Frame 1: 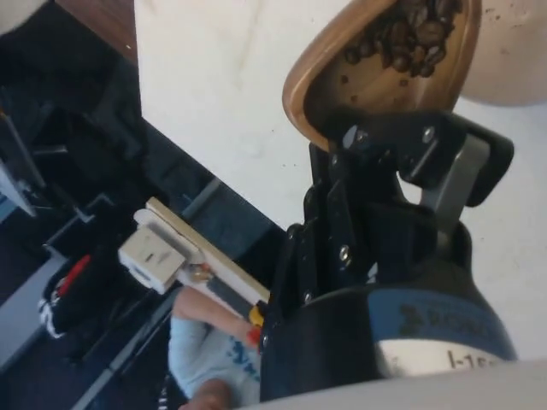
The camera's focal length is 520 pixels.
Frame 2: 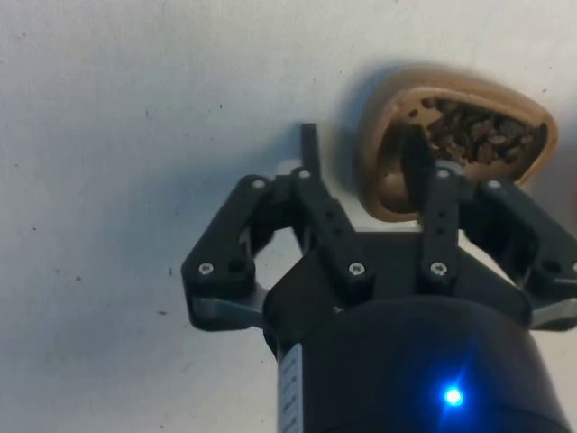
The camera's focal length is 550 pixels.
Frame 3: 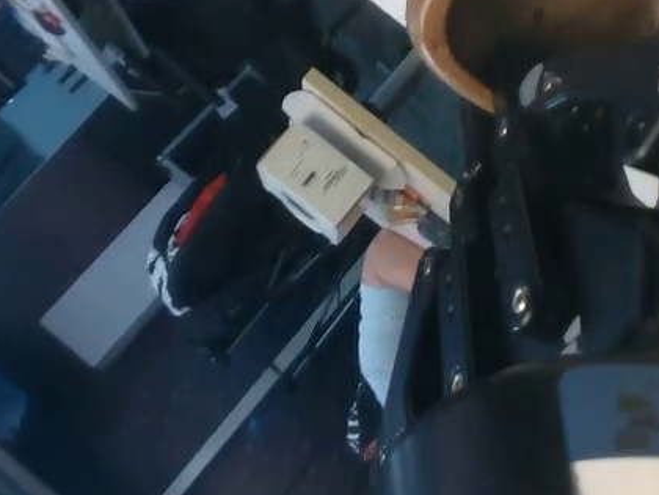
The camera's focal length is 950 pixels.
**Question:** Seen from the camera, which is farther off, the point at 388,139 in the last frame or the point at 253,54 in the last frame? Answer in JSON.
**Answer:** {"estimate": "point at 253,54 in the last frame"}

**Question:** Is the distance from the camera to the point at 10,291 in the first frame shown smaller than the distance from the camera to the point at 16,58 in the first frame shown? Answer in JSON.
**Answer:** {"estimate": false}

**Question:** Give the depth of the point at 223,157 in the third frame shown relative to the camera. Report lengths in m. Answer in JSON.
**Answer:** {"estimate_m": 2.66}

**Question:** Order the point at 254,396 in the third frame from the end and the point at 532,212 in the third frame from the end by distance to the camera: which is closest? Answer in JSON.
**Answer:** {"estimate": "point at 532,212 in the third frame from the end"}

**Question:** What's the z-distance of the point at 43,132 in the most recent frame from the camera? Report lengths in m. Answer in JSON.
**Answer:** {"estimate_m": 4.51}

